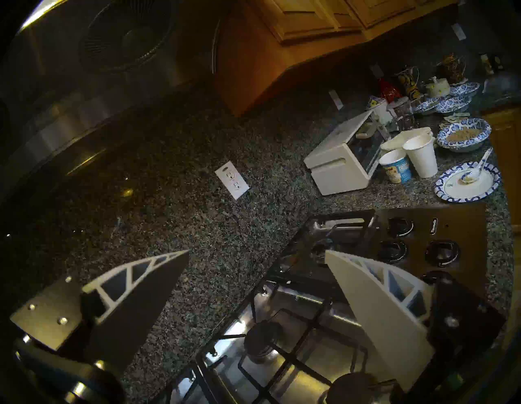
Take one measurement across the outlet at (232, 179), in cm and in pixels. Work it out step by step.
True size ≈ 11.1 cm
Endpoints: (222, 166), (242, 193)
Size in pixels = √((242 - 222)² + (193 - 166)²) = 34 px
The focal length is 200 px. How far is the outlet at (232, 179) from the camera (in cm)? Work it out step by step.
Depth = focal length × true size / size in pixels = 200 × 11.1 / 34 = 65.3 cm
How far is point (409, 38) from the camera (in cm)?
101.6
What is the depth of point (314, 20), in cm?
51.6
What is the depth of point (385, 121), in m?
0.945
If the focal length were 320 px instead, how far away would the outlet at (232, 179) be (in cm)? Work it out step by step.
Depth = focal length × true size / size in pixels = 320 × 11.1 / 34 = 104.5 cm
